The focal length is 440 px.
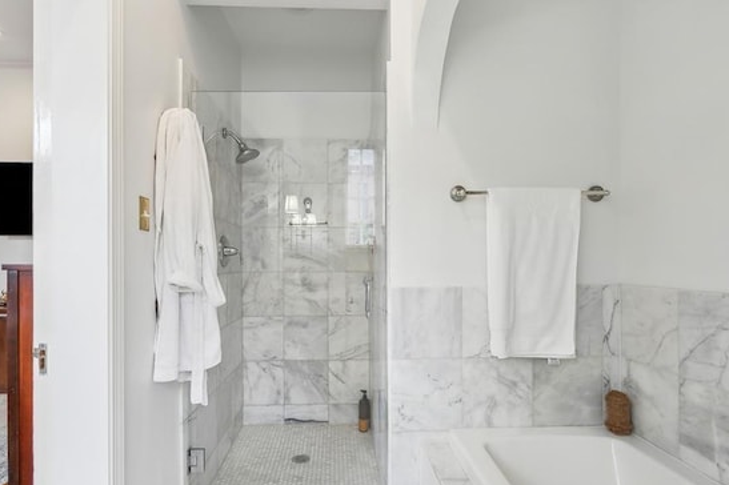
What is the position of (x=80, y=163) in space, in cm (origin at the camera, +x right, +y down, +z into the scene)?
(-87, -24, 134)

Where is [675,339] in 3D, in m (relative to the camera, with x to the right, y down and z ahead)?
(1.18, 0.37, 1.65)

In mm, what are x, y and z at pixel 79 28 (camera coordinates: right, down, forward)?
(-858, -643, 1336)

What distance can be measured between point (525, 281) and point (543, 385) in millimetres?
491

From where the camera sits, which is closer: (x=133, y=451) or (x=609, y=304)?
(x=133, y=451)

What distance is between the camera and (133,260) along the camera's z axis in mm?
1528

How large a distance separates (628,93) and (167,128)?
6.53 ft

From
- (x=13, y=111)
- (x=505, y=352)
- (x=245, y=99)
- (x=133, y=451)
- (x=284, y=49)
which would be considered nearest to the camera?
(x=133, y=451)

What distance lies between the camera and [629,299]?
190 centimetres

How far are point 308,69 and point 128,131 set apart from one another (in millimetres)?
1991

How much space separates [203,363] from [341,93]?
4.96 feet

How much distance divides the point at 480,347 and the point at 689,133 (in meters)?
1.15

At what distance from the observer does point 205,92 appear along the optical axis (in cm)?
220

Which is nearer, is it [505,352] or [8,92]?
[505,352]

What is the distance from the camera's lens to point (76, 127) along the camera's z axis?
134 centimetres

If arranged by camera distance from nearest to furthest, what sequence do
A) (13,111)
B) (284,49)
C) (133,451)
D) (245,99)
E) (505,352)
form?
1. (133,451)
2. (505,352)
3. (245,99)
4. (284,49)
5. (13,111)

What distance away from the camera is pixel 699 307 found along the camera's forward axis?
1.54m

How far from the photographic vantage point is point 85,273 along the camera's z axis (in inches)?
52.6

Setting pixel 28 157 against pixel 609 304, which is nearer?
pixel 609 304

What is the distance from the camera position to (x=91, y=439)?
1333 mm

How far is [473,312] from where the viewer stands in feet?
6.36

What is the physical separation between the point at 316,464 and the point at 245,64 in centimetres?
267

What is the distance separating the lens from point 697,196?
1593mm
